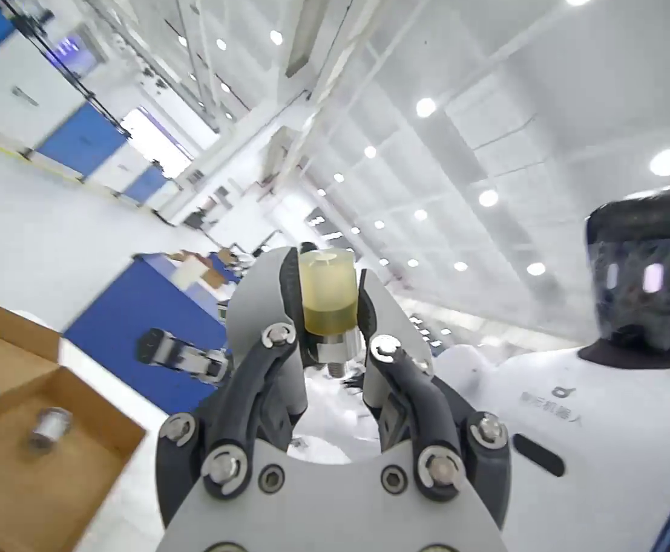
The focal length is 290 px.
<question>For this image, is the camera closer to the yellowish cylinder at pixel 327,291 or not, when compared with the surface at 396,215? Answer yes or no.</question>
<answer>Yes</answer>
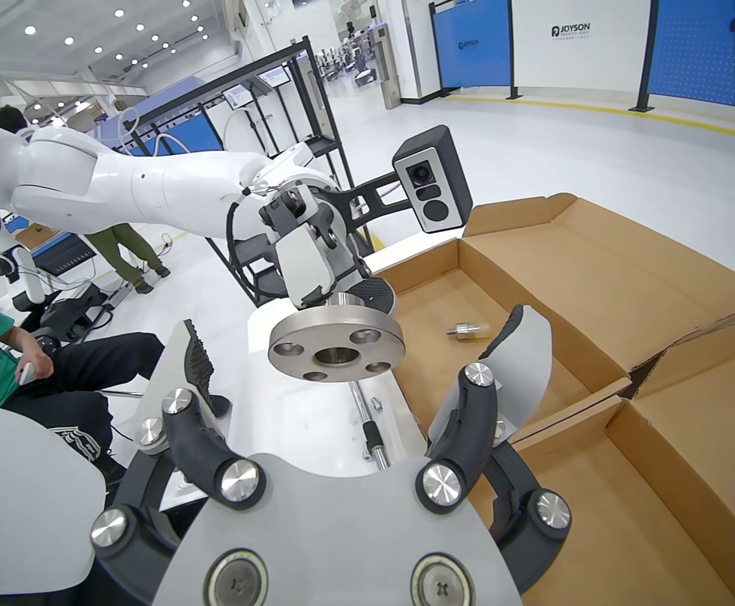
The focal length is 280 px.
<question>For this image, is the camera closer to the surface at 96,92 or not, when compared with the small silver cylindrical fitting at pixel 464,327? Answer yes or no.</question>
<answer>No</answer>
